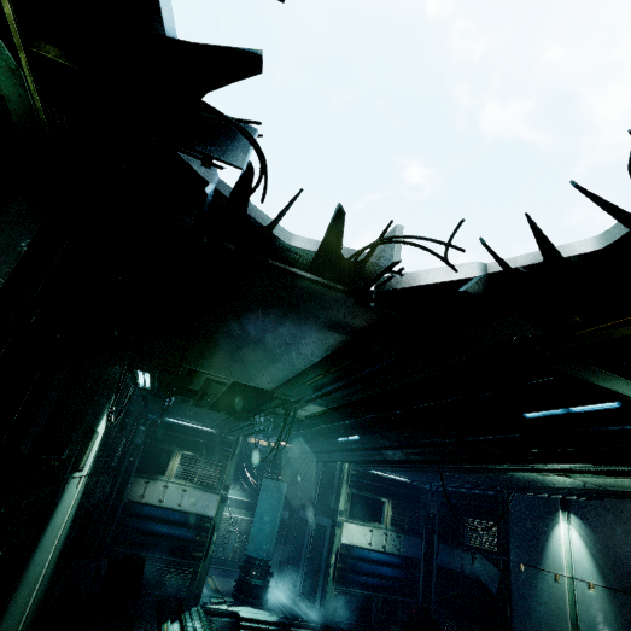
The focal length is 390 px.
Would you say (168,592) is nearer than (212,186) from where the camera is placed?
No

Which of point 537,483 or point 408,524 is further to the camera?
point 408,524

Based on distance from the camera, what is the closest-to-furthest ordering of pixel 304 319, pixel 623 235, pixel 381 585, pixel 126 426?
1. pixel 623 235
2. pixel 304 319
3. pixel 126 426
4. pixel 381 585

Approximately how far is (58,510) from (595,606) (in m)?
10.3

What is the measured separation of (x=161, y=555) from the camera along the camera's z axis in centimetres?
1071

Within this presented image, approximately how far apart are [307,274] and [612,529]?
32.5 ft

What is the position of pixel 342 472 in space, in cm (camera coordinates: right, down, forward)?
(87, 528, 1327)

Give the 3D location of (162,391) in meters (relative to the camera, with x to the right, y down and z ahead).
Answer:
(-3.07, 1.51, 7.68)

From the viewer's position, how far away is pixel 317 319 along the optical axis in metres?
3.22

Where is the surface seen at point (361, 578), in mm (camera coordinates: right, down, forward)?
(1403, 8177, 12356)

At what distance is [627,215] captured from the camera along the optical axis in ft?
5.60

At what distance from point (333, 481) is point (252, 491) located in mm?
3502

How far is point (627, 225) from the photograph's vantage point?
69.8 inches

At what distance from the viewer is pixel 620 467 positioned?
19.2ft

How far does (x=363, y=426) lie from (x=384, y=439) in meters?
1.19

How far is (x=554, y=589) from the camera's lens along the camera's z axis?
30.3 feet

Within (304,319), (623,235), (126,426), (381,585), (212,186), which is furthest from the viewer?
(381,585)

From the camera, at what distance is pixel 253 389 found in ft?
19.9

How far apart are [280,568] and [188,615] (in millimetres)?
5993

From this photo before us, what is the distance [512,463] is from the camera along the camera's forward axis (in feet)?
23.4

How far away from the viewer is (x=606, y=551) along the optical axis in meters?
8.50

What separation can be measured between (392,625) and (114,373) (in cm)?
1097

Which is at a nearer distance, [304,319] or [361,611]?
[304,319]
